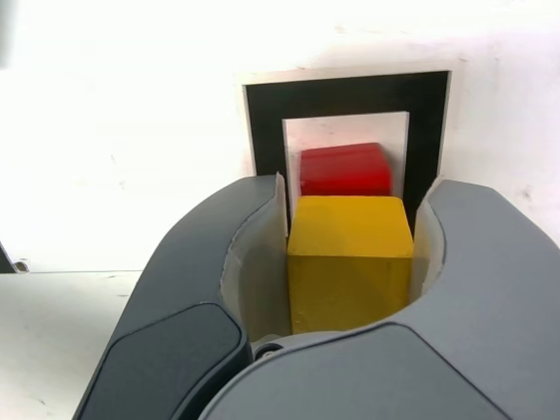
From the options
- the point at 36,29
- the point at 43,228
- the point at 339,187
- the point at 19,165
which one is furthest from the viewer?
the point at 43,228

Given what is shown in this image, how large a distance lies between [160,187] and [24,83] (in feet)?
0.273

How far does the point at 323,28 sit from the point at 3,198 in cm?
20.6

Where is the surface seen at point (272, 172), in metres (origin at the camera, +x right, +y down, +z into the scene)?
(-0.004, -0.020, 0.212)

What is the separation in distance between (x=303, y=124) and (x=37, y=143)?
0.145 metres

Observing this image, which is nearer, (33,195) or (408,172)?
(408,172)

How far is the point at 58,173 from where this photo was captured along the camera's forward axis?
0.220 meters

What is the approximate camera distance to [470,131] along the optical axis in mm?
194

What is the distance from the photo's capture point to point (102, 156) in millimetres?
213

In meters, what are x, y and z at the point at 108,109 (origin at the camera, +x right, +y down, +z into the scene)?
(-0.088, -0.052, 0.200)

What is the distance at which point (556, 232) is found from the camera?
0.219 metres

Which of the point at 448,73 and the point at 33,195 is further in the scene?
the point at 33,195

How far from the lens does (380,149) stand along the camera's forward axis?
0.192m

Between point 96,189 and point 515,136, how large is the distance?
0.227m

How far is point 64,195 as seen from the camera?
22.7 centimetres

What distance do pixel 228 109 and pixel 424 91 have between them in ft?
0.315

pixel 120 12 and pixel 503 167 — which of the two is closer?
pixel 120 12

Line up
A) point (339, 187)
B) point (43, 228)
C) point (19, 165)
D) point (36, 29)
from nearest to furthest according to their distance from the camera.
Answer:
point (339, 187) < point (36, 29) < point (19, 165) < point (43, 228)

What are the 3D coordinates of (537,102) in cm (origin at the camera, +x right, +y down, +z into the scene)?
(12.4, -5.2, 18.5)

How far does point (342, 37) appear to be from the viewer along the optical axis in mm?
177

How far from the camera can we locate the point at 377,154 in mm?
186

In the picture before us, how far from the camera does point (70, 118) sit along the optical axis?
0.204 metres

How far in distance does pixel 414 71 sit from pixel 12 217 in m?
0.243
